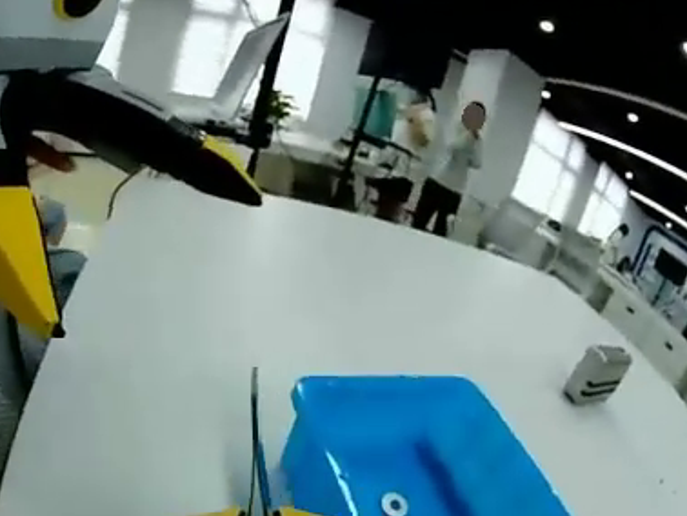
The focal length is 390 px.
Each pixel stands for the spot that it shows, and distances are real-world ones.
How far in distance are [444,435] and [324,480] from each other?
0.356 ft

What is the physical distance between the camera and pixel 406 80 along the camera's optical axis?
5.464 feet

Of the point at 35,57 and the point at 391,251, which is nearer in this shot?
the point at 35,57

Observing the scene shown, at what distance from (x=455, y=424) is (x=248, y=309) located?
18.6cm

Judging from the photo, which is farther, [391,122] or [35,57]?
[391,122]

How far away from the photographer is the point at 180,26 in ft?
10.523

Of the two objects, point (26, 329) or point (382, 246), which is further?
point (382, 246)

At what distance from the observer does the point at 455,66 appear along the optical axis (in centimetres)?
416.8

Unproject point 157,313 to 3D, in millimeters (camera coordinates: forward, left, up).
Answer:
(258, 137, -39)

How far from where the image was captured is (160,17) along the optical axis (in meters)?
3.091

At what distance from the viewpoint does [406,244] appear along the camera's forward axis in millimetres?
692

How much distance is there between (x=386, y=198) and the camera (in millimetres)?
2372

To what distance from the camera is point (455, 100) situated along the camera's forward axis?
4.287 meters

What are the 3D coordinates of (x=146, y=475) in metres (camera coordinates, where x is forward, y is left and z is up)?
(0.139, 0.088, -0.100)

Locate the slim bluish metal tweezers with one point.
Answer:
(257, 449)

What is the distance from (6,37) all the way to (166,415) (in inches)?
8.23

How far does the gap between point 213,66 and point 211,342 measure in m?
4.024

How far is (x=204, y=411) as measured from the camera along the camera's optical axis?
0.191 meters
